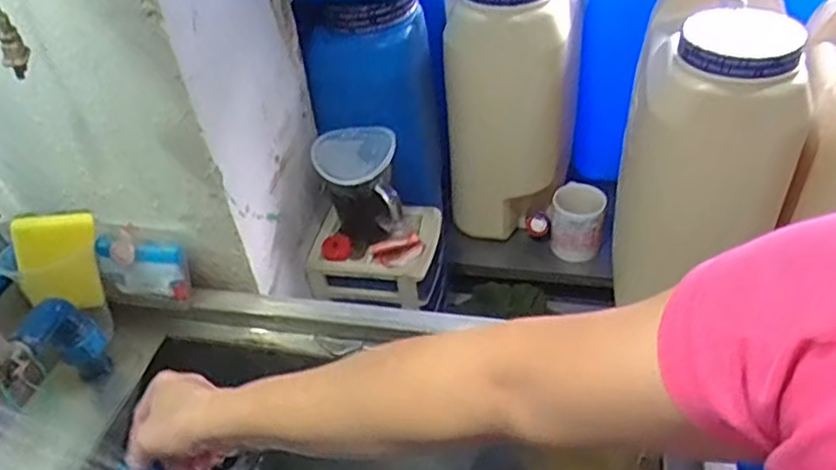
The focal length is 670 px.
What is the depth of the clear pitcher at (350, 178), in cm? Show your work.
Opposite edges: (356, 126), (356, 243)
True span ~ 15.1 cm
Span in pixels = 243 - 126 = 117 px
Distance = focal length * true span / span in pixels = 670 * 15.1 / 117 = 86.5 cm
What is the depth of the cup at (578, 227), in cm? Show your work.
Opposite edges: (578, 182), (578, 263)
True span ~ 12.6 cm
Span in pixels = 263 - 182 = 81 px
Distance = focal length * true span / span in pixels = 670 * 12.6 / 81 = 104.2 cm
